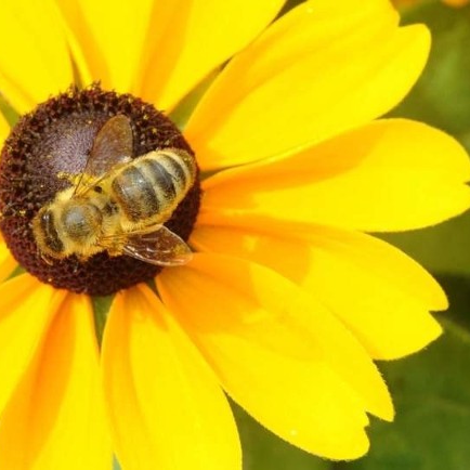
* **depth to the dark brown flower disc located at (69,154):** 150 millimetres
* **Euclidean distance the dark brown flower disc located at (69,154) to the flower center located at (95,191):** 4 millimetres
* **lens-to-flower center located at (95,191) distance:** 148 millimetres
